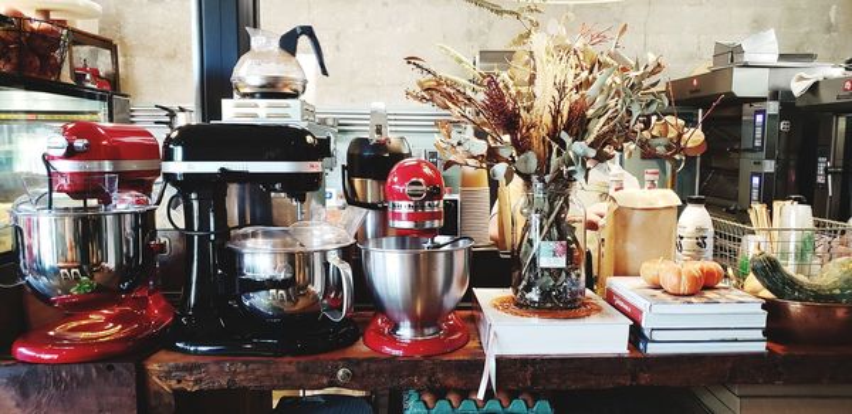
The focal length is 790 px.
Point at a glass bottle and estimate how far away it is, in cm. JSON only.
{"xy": [551, 247], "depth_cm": 143.2}
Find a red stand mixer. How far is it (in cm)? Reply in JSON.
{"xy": [91, 244], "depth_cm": 133.4}
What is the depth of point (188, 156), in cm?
140.5
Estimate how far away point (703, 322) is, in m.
1.357
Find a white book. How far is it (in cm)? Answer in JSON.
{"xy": [548, 329], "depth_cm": 135.7}
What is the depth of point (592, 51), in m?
1.461
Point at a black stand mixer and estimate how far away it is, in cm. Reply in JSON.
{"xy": [219, 265], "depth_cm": 144.5}
